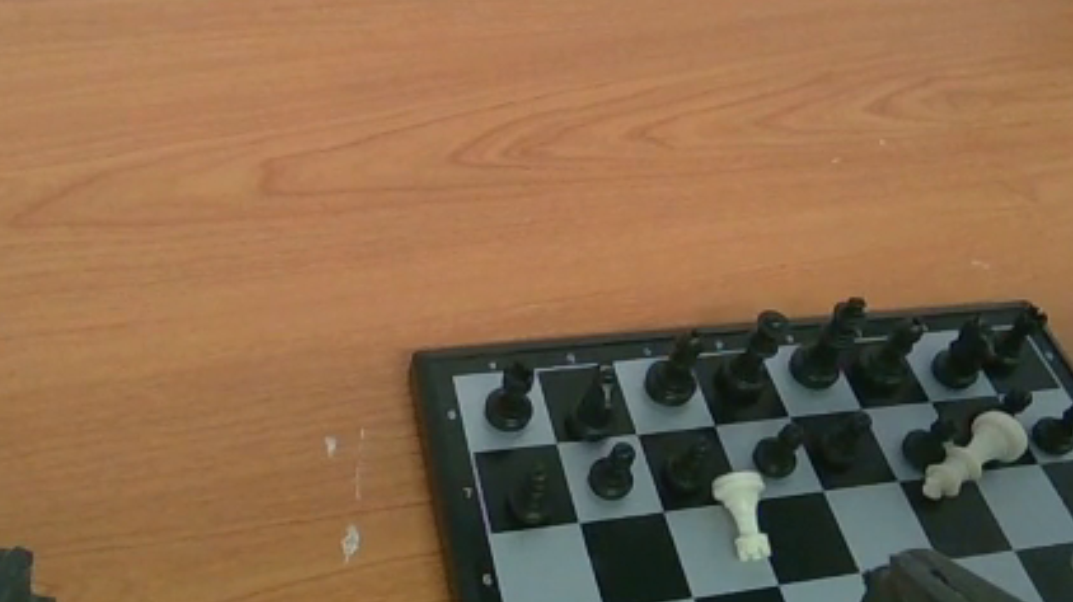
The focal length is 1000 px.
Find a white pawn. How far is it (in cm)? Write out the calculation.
Position in the image: (738, 491)
Endpoints: (737, 472), (744, 559)
Apparent size = √((744 − 737)² + (559 − 472)²) = 87 px
True size ≈ 2.9 cm
Depth = focal length × true size / apparent size = 1000 × 2.9 / 87 = 33.3 cm
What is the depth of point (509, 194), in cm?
46.9
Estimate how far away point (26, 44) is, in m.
0.50
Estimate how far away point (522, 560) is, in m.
0.33
